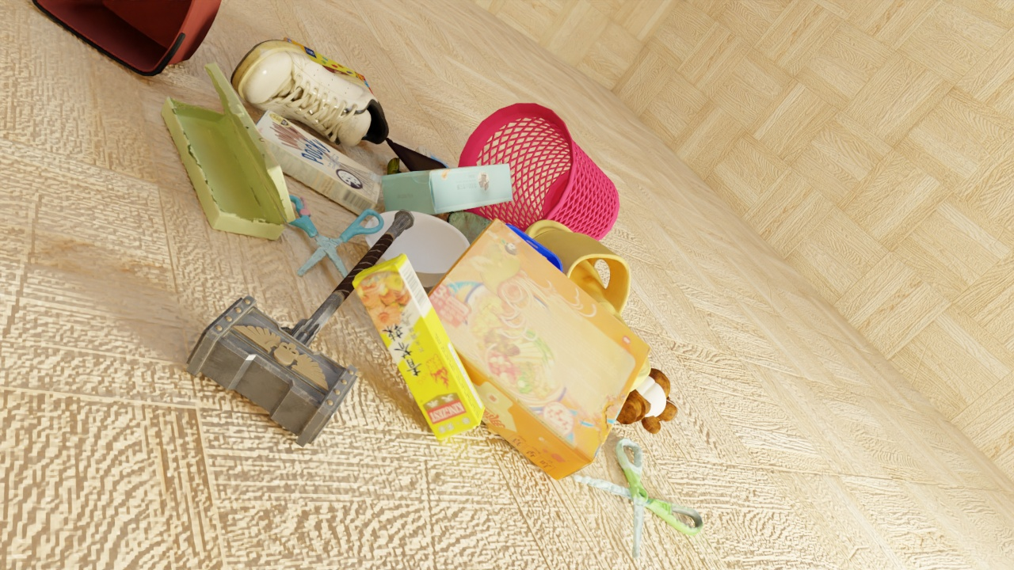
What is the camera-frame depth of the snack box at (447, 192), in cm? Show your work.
Opposite edges: (382, 197), (512, 184)
Real span across the view ≈ 15.9 cm
Span in pixels = √((512 - 382)² + (197 - 184)²) = 131 px
Focal length ≈ 730 px
Depth = focal length × real span / span in pixels = 730 × 15.9 / 131 = 88.6 cm
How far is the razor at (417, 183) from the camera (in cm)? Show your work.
Opposite edges: (384, 210), (444, 210)
Real span across the view ≈ 7.8 cm
Span in pixels = 444 - 384 = 60 px
Depth = focal length × real span / span in pixels = 730 × 7.8 / 60 = 94.9 cm
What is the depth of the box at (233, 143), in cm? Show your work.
Opposite edges: (205, 67), (279, 237)
Real span across the view ≈ 17.5 cm
Span in pixels = √((279 - 205)² + (237 - 67)²) = 185 px
Depth = focal length × real span / span in pixels = 730 × 17.5 / 185 = 69.1 cm
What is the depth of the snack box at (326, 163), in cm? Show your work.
Opposite edges: (256, 128), (382, 202)
Real span across the view ≈ 16.2 cm
Span in pixels = √((382 - 256)² + (202 - 128)²) = 146 px
Depth = focal length × real span / span in pixels = 730 × 16.2 / 146 = 81.0 cm
